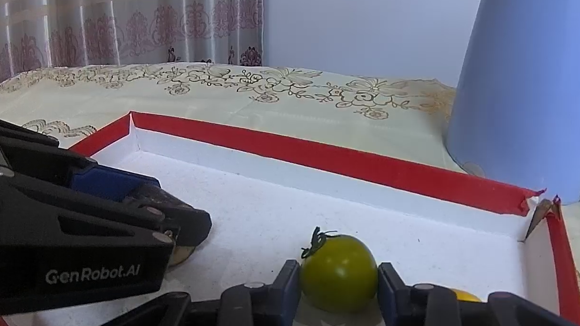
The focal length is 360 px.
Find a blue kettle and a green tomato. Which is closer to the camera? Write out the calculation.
Blue kettle: at (565, 74), depth ≈ 20.6 cm
Green tomato: at (338, 278), depth ≈ 12.8 cm
Depths: 12.8 < 20.6
Closer: green tomato
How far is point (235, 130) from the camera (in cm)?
23.5
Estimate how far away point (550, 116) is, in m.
0.223
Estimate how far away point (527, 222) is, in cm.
19.5
